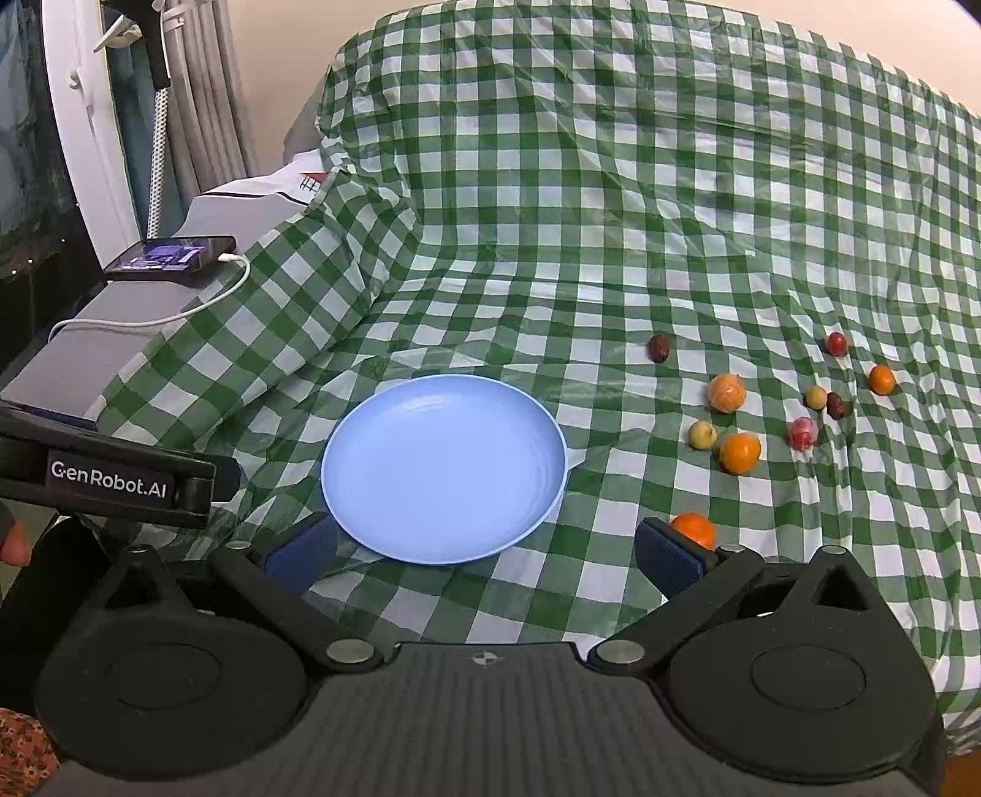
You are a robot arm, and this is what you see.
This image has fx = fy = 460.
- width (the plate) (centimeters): 20.0
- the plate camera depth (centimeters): 36.5
